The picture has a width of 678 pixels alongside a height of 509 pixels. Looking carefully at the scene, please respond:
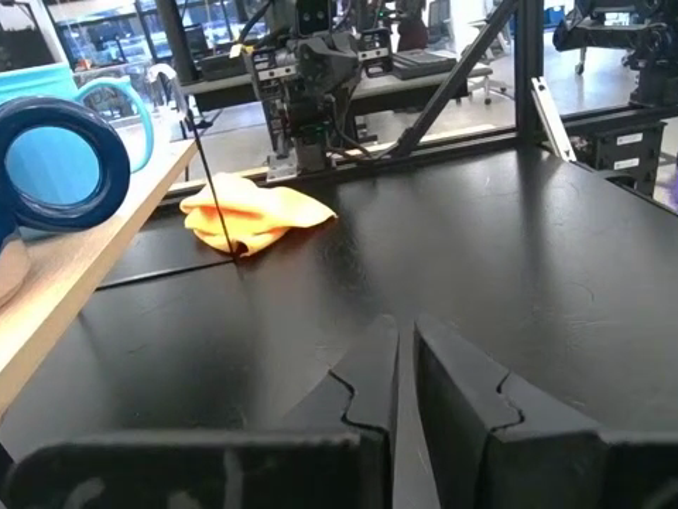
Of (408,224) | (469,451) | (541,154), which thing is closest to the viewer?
(469,451)

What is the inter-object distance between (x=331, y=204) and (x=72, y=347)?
358mm

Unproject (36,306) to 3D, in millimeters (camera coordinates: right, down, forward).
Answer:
(-131, 22, 203)

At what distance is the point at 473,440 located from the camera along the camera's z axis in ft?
0.210

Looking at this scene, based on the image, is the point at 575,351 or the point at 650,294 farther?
the point at 650,294

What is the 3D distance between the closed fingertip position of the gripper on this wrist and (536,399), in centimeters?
4.6

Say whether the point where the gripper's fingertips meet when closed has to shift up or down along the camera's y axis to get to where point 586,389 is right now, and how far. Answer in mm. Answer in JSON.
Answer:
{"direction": "down", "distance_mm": 68}

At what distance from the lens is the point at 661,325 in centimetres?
32.1

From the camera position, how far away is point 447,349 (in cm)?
8.3

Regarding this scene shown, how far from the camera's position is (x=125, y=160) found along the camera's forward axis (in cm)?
23.9

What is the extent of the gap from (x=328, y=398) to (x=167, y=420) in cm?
31.1

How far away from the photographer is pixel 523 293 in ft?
1.279

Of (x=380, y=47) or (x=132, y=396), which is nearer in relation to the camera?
(x=132, y=396)

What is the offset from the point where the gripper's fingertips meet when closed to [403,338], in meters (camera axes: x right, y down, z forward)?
(0.036, 0.048, 0.258)

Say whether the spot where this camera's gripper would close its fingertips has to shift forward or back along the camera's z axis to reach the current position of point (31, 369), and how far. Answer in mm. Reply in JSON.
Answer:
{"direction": "forward", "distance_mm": 71}

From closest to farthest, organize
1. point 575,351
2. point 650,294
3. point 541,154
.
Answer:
1. point 575,351
2. point 650,294
3. point 541,154

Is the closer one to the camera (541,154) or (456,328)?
(456,328)

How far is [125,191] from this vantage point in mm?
241

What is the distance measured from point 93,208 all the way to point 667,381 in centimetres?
35.2

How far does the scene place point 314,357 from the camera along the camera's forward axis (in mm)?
368

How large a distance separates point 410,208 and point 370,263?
0.459 ft

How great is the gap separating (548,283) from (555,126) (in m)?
0.394

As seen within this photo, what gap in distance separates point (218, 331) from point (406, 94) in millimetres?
915

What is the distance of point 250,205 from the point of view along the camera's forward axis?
1.891 feet

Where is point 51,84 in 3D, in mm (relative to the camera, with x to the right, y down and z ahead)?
(-166, -99, 273)

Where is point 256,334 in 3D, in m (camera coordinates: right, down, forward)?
(-0.073, 0.071, 0.411)

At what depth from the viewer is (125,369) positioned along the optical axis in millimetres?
400
